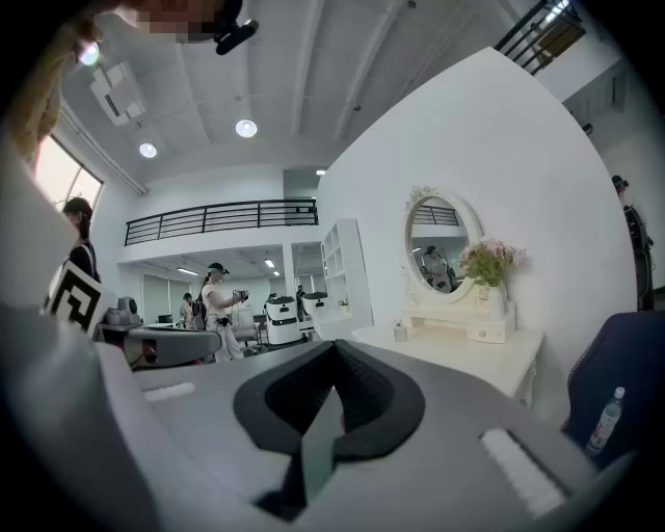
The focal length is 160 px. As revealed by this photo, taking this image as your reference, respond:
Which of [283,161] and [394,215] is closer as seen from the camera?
[394,215]

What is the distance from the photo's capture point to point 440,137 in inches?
25.11

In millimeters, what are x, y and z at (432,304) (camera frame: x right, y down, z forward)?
(593, 252, 846)

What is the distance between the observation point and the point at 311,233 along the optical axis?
383.7cm

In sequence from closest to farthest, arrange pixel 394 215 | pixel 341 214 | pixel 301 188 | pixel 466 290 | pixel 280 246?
pixel 466 290, pixel 394 215, pixel 341 214, pixel 280 246, pixel 301 188

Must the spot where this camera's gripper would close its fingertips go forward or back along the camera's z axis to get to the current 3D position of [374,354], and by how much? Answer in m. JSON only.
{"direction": "back", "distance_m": 0.023}

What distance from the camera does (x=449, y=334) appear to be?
64.1 centimetres

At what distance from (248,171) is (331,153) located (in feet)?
8.43

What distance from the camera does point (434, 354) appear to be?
502 mm

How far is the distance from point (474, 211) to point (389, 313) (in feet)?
3.41

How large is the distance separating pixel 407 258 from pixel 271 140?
17.588 ft

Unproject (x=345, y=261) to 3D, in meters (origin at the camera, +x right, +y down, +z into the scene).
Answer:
(0.117, -0.024, 1.716)

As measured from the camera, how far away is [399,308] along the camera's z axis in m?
1.17

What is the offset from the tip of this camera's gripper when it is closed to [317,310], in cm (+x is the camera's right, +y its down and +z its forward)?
(-30.4, 78.2, 262.2)

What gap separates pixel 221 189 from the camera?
3.66 meters

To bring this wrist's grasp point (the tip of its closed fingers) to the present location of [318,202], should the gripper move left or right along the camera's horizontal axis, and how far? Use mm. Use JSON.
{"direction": "left", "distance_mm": 420}

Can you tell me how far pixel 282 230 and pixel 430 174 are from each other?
3479mm

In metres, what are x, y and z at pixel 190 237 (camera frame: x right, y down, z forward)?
(-3.659, -0.662, 3.133)

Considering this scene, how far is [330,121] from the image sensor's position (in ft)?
12.17

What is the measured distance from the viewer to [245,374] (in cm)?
6.1

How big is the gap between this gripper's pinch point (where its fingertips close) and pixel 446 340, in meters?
0.77

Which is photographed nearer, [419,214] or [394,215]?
[419,214]

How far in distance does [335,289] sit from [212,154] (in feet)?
17.83

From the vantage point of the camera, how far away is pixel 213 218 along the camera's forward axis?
3.40m

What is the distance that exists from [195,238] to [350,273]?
13.166ft

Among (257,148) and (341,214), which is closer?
(341,214)

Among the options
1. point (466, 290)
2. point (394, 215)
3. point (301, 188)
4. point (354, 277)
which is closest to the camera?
point (466, 290)
